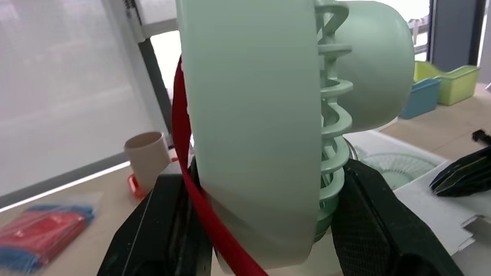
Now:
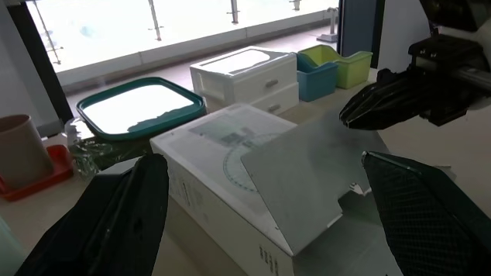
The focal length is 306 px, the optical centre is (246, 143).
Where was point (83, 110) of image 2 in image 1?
hidden
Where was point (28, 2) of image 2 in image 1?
[151, 38]
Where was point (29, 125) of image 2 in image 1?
[162, 141]
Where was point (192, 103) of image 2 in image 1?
hidden
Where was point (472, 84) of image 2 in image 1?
out of view
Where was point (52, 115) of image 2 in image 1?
[164, 132]
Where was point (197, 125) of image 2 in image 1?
hidden
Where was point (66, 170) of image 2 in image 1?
hidden
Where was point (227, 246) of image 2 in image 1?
hidden
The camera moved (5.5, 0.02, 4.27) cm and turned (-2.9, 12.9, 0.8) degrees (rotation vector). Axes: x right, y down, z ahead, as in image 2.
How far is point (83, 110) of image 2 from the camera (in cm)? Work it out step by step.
In image 1: hidden, so can't triangulate
Depth ≈ 54.8 cm
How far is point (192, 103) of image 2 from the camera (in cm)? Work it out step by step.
In image 1: hidden, so can't triangulate
Depth ≈ 53.3 cm
